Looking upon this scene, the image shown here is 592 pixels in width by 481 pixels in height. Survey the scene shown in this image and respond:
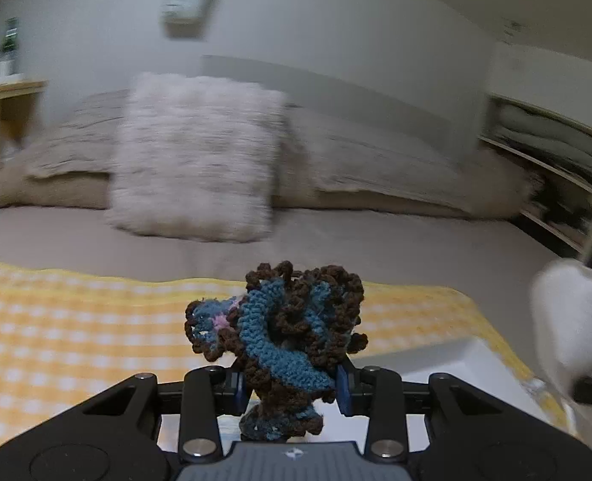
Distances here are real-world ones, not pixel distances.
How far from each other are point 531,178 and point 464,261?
0.97 m

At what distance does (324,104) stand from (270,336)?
118.8 cm

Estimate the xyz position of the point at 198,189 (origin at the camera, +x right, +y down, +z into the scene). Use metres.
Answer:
(-0.189, -0.104, 0.600)

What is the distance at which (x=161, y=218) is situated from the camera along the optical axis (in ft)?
1.94

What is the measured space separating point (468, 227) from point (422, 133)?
542 millimetres

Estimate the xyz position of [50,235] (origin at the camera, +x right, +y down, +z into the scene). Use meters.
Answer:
(-0.499, -0.029, 0.509)

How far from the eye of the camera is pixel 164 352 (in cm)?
35.3

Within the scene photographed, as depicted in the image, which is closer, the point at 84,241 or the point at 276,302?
the point at 276,302

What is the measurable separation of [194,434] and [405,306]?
0.55m

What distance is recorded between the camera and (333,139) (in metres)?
0.93

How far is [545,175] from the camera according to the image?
4.159 ft

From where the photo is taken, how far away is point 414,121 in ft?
4.33

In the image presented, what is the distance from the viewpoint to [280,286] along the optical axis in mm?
120

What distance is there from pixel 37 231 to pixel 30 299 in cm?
24.4

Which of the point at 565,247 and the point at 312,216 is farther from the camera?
the point at 565,247

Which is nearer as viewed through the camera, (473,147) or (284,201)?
(284,201)

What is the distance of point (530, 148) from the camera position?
120.5 centimetres

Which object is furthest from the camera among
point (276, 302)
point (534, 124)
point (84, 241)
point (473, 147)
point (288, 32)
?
point (473, 147)

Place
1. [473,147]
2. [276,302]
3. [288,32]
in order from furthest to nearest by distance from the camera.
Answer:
[473,147] > [288,32] > [276,302]

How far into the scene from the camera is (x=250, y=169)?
639mm

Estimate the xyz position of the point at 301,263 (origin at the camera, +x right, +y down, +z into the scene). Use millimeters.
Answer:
(11, 44, 615)

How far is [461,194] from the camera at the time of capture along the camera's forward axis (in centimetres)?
109.8

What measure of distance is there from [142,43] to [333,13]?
2.230 ft
